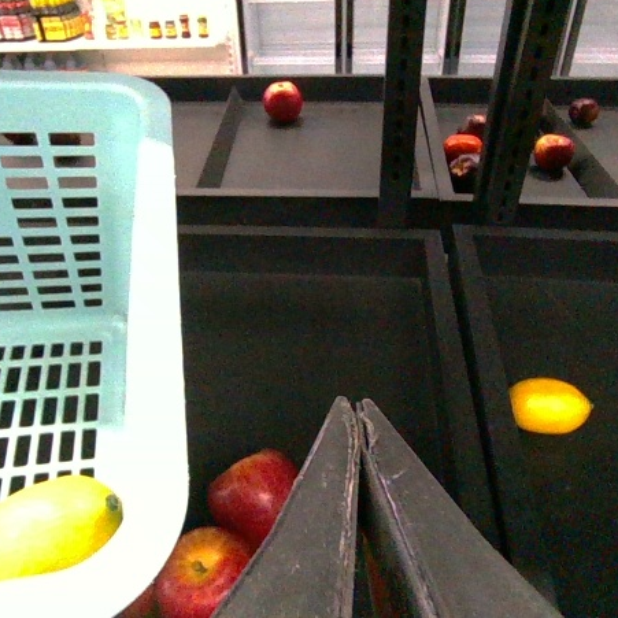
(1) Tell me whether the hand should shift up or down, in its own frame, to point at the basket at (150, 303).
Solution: down
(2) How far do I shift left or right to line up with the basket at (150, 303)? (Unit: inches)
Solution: left: 2.8
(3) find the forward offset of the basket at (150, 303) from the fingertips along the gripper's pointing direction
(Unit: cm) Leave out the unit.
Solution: 11.0
